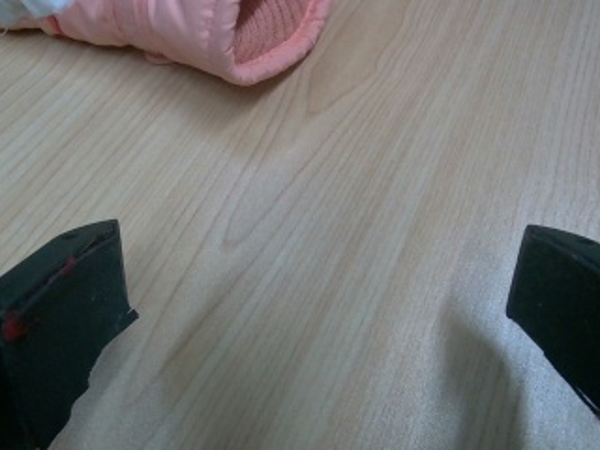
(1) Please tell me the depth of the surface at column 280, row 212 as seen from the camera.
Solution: 5.0 in
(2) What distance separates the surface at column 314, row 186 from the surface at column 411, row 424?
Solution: 2.9 in
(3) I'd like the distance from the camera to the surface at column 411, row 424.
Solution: 3.8 in
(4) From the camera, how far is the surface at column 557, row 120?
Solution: 5.6 in
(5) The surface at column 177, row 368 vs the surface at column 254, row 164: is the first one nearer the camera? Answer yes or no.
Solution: Yes
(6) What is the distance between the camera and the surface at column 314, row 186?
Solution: 5.2 in
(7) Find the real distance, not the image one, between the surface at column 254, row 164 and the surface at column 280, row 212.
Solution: 0.9 in
